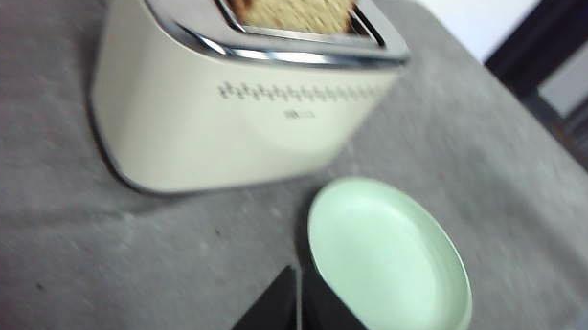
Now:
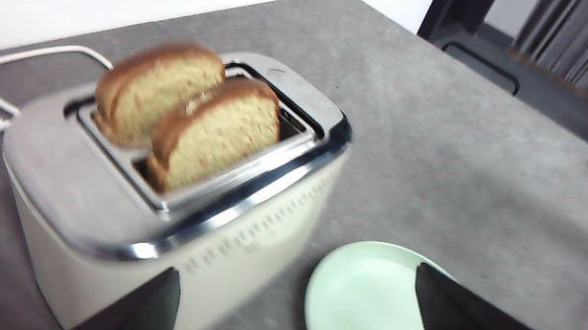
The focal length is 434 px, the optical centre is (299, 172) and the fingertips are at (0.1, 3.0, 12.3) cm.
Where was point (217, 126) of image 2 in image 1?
out of view
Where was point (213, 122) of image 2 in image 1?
out of view
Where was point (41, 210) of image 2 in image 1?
out of view
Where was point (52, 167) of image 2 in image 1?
out of view
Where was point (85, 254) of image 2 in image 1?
[166, 29]
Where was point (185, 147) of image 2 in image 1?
out of view
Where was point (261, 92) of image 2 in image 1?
out of view
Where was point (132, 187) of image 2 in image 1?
[218, 6]
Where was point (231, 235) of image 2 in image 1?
[282, 84]
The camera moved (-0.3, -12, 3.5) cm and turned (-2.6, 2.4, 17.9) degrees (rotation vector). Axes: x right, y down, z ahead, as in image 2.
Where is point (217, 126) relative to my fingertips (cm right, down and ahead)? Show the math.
Match in image 1: out of view, so can't triangulate
Depth by eye ≈ 29.8 cm
Right of the camera = (x - centre x) * depth / focal length = (217 - 299) * 29.8 / 434 = -5.6 cm
Down from the camera = (y - centre y) * depth / focal length = (126 - 172) * 29.8 / 434 = -3.2 cm
From the fingertips = (right, down, depth) - fingertips = (-5.6, -3.2, 29.8) - (0.1, 3.0, 12.3) = (-5.7, -6.2, 17.5) cm
Would closing now pinch that exact spot? no
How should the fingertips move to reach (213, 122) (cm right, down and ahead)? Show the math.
Match in image 1: out of view, so can't triangulate
Depth by eye ≈ 29.3 cm
Right of the camera = (x - centre x) * depth / focal length = (213 - 299) * 29.3 / 434 = -5.8 cm
Down from the camera = (y - centre y) * depth / focal length = (122 - 172) * 29.3 / 434 = -3.4 cm
From the fingertips = (right, down, depth) - fingertips = (-5.8, -3.4, 29.3) - (0.1, 3.0, 12.3) = (-5.9, -6.4, 17.0) cm
Would closing now pinch that exact spot? no
